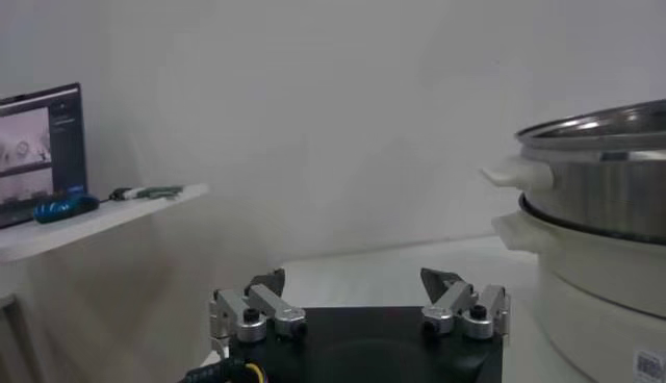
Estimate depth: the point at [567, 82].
59.7 centimeters

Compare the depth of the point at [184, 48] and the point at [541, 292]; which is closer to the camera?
The point at [541, 292]

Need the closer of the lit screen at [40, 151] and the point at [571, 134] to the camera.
The point at [571, 134]

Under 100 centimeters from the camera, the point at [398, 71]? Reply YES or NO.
YES

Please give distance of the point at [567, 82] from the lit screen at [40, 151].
101.7 centimeters

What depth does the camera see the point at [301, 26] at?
65.5 centimeters

